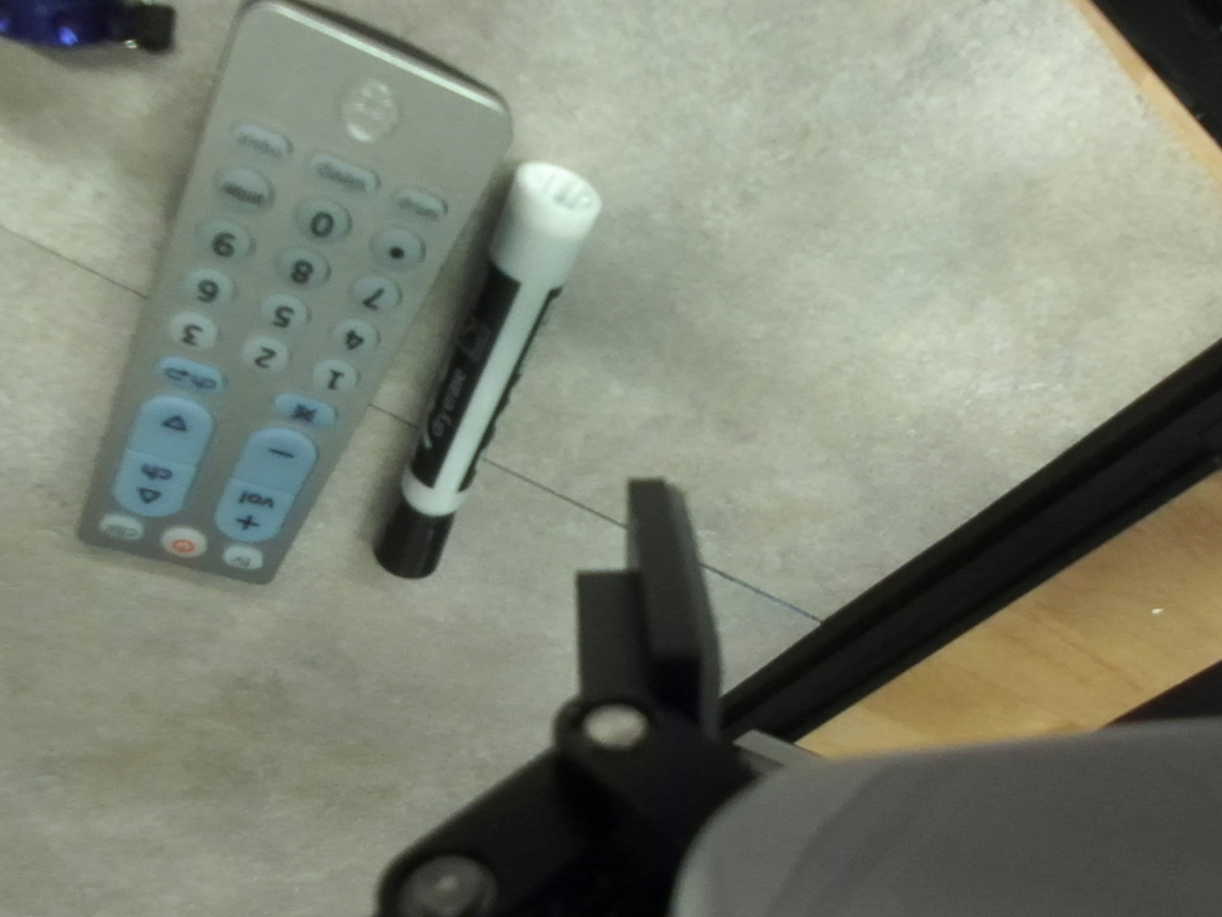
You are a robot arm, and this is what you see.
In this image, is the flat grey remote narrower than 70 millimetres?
Yep

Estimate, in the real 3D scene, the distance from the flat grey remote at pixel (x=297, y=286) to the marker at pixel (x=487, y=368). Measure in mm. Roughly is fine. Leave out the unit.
47

